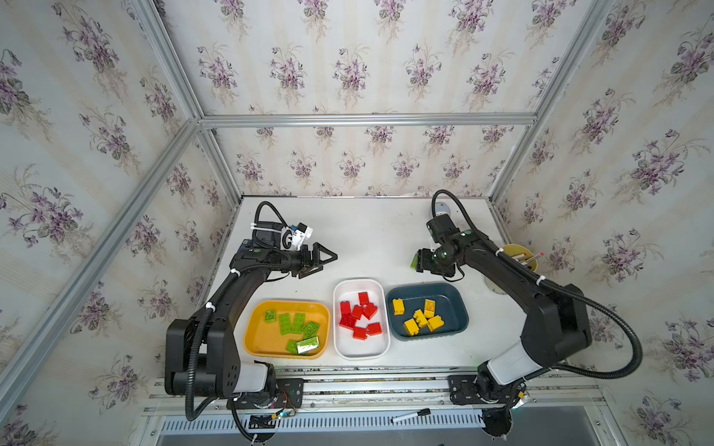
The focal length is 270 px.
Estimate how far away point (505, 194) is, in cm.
123.1
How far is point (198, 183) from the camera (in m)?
0.984
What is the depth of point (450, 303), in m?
0.911
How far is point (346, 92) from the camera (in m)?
0.968
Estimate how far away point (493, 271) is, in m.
0.551
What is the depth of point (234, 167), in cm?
117.0
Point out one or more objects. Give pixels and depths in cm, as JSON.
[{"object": "long green lego brick", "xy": [285, 319], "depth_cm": 86.6}, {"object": "white plastic tray", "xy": [361, 305], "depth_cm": 89.9}, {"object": "yellow plastic tray", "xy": [263, 338], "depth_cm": 83.3}]
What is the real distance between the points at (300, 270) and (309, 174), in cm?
60.2
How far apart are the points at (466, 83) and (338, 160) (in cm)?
55.6
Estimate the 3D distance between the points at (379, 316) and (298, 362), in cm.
28.3
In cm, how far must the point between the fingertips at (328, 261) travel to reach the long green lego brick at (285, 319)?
24.8
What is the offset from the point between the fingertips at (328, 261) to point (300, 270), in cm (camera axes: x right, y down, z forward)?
-6.7, 1.3, -8.0
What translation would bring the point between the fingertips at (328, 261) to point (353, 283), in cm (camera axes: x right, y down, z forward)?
7.2, 8.6, 9.7
